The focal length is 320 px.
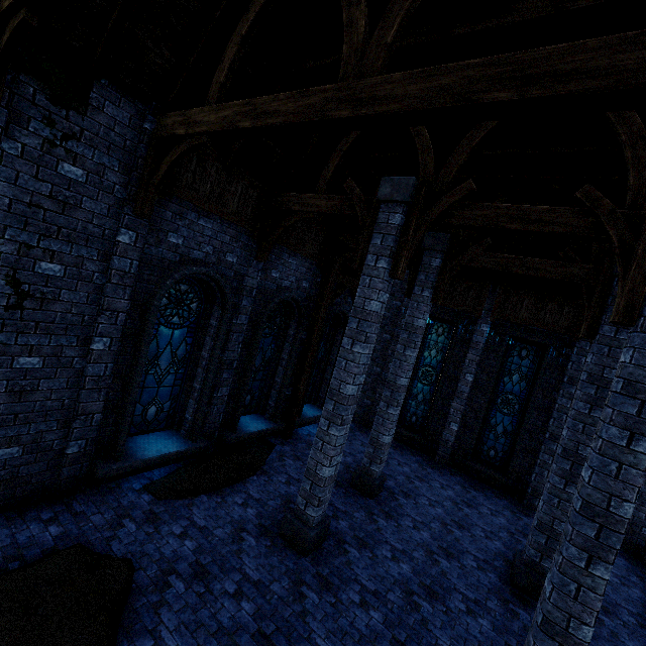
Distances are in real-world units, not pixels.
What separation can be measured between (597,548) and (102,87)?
367 inches

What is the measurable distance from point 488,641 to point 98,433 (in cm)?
778

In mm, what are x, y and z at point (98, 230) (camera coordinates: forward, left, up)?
(5316, 3697, 1520)

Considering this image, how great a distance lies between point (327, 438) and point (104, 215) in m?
5.49

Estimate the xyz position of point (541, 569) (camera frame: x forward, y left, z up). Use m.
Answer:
(6.68, -4.52, -5.10)

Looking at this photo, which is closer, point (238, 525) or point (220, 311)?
point (238, 525)

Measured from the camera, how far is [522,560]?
6949 millimetres

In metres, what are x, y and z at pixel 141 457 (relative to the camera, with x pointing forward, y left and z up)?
(6.69, 3.75, -2.79)

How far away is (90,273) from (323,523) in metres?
6.25

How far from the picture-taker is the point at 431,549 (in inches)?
288

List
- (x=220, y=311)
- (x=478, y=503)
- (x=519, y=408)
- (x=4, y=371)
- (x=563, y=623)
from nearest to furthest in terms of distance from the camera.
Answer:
(x=563, y=623) < (x=4, y=371) < (x=220, y=311) < (x=478, y=503) < (x=519, y=408)

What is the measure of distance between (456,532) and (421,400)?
5645 millimetres

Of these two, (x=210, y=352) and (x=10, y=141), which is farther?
(x=210, y=352)

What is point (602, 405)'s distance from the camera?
6449 mm

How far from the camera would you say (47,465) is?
18.4 ft

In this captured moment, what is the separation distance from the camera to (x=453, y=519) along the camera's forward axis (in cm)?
882

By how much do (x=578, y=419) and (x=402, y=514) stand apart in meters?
4.71

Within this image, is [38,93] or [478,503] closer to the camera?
[38,93]

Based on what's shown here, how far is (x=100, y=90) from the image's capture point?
488 cm

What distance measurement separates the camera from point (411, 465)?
11.5m

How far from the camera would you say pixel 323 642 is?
4648 millimetres

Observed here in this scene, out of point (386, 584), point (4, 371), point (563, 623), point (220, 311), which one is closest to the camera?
point (563, 623)

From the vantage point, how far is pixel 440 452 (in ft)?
40.5
